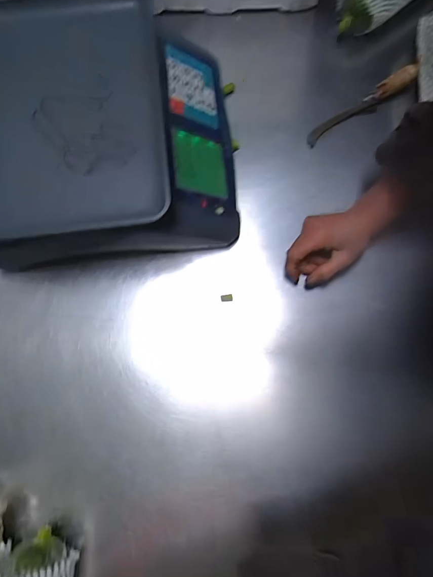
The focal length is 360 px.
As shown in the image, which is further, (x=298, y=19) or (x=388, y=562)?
(x=298, y=19)

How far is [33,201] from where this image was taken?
0.40 meters

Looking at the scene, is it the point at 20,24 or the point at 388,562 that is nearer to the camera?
the point at 388,562

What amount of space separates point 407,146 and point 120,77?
35.7 cm

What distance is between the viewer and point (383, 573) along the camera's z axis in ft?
0.88

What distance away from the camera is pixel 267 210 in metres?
0.54

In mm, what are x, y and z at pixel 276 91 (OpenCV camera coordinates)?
(114, -380, 651)

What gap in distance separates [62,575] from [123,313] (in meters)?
0.30

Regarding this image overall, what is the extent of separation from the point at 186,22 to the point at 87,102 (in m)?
0.33

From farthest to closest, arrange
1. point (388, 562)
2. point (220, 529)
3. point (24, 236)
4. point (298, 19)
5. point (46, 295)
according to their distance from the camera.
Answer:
point (298, 19) → point (46, 295) → point (220, 529) → point (24, 236) → point (388, 562)

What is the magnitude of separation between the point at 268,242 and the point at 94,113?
11.26 inches

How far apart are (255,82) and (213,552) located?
0.72 metres

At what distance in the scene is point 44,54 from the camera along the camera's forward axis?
1.364 ft

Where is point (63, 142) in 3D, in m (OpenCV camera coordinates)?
(-0.181, -0.176, 0.414)

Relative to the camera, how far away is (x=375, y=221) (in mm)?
456

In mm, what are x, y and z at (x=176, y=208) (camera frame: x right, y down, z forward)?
(-50, -104, 449)

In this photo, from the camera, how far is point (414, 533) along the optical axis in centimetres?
27.7

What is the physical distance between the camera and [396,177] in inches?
16.48

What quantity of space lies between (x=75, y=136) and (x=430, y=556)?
1.673 ft

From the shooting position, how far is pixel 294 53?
61.7 cm

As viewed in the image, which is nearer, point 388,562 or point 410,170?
point 388,562

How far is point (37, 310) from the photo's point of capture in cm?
51.3

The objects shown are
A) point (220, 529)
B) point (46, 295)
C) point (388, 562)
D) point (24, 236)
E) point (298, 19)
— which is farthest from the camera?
point (298, 19)
